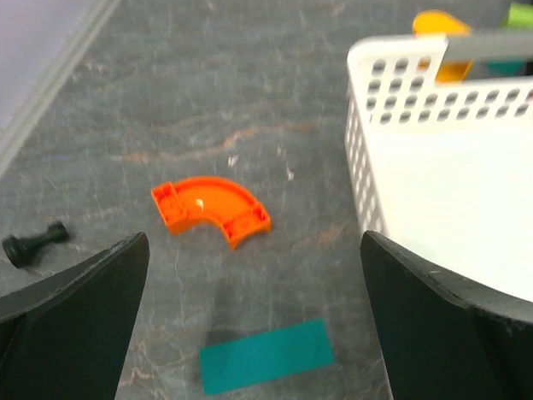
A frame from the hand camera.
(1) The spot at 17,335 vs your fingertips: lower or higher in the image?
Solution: lower
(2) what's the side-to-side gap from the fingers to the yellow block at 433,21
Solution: right: 154 millimetres
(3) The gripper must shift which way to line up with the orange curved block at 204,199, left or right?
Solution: left
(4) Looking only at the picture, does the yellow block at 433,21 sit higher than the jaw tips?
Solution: yes
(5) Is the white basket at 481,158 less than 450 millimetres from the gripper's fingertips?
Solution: yes
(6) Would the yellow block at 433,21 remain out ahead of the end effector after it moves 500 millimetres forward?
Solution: no
